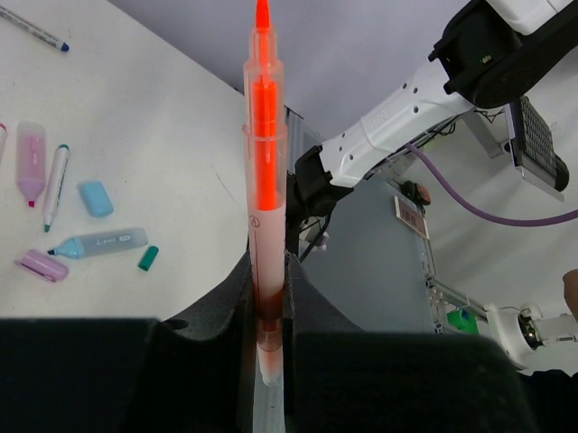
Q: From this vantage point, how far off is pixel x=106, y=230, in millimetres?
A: 409
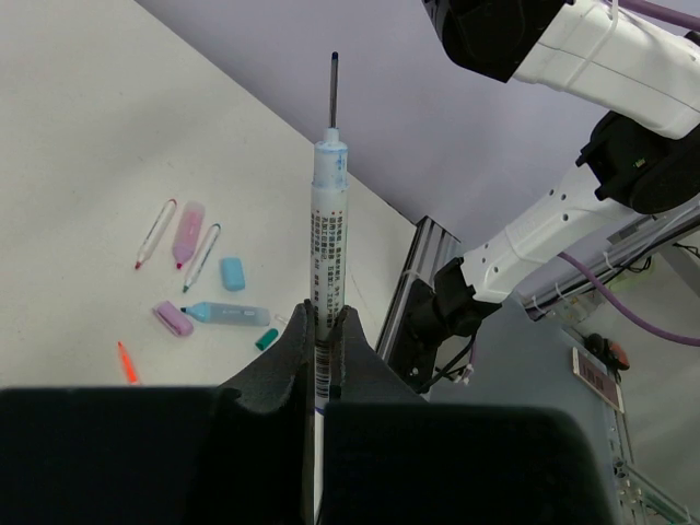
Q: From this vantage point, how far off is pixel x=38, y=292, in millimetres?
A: 401
